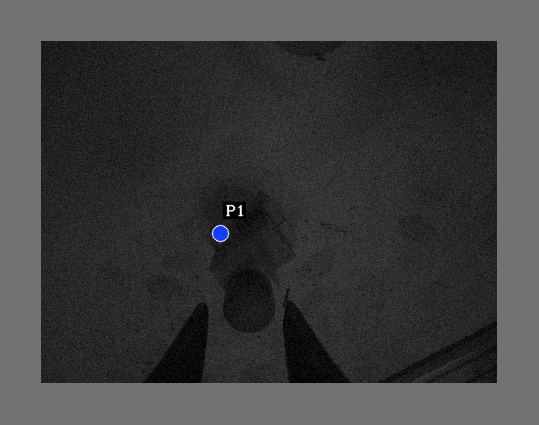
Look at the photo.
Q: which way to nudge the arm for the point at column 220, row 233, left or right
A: left
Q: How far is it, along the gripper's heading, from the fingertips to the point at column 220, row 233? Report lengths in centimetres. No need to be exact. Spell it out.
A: nine centimetres
